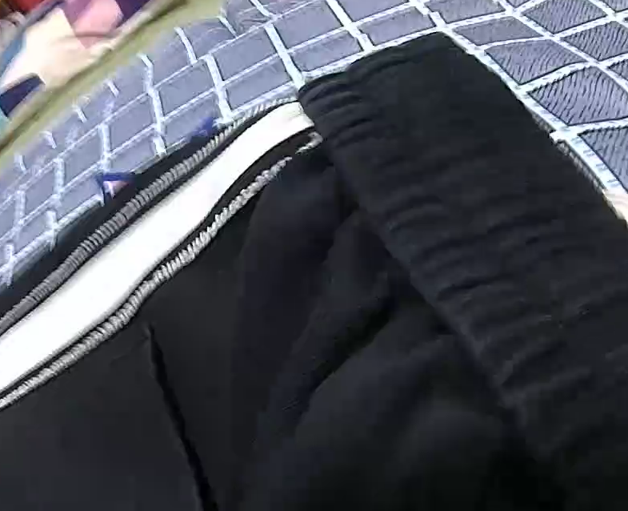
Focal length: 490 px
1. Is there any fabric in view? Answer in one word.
Yes
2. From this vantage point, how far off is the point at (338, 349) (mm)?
It's roughly 91mm from the lens.
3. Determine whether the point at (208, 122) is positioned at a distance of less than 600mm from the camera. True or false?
true
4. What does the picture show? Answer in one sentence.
A black garment with a gathered waistband and a white stripe lies on a grey fabric with a white grid pattern.
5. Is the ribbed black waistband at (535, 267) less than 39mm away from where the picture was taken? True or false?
false
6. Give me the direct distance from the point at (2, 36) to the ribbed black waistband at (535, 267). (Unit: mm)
It's about 2156mm.
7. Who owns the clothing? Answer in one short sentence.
I can't tell who owns it from the photo.
